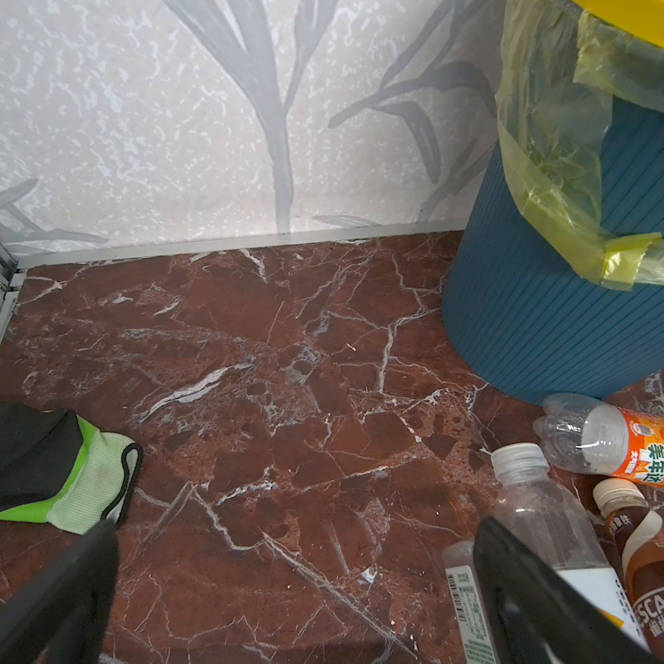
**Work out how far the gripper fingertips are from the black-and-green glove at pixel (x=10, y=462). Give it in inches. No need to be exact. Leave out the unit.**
14

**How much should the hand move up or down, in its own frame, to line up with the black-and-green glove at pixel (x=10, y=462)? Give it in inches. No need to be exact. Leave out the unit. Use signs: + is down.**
6

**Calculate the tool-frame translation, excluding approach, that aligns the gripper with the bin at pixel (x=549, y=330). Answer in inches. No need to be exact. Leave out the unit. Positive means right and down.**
[8, 2]

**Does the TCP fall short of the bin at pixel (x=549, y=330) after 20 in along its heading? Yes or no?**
no

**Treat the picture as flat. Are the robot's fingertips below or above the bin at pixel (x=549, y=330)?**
below

